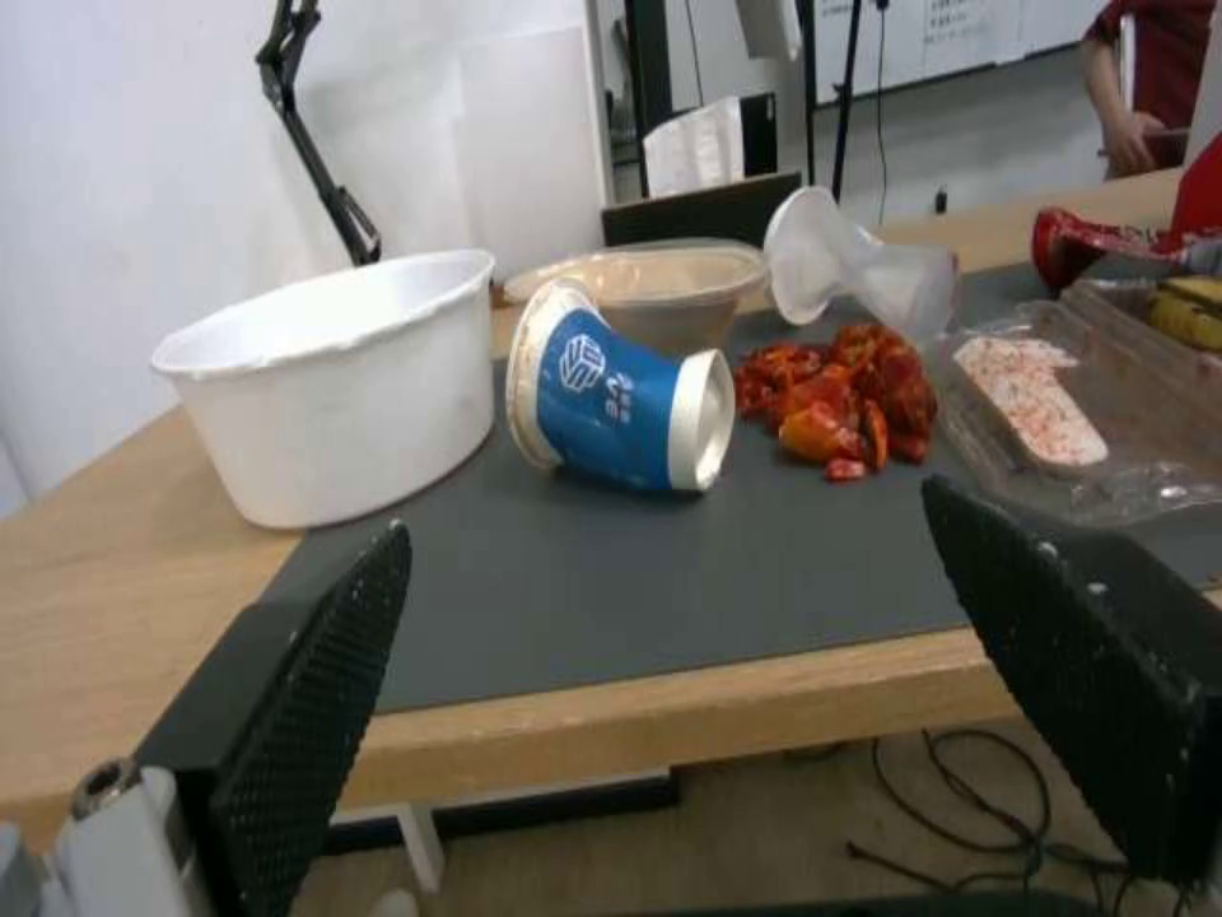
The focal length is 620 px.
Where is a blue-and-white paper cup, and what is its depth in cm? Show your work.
Location: (620, 401)
Edges: (508, 363), (734, 419)
Apparent span = √((734 − 508)² + (419 − 363)²) = 233 px
True span ≈ 13.1 cm
Distance from the camera = focal length × true span ÷ apparent span = 620 × 13.1 ÷ 233 = 34.9 cm
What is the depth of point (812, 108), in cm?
248.8
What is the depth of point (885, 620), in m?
0.24
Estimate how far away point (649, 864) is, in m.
1.07
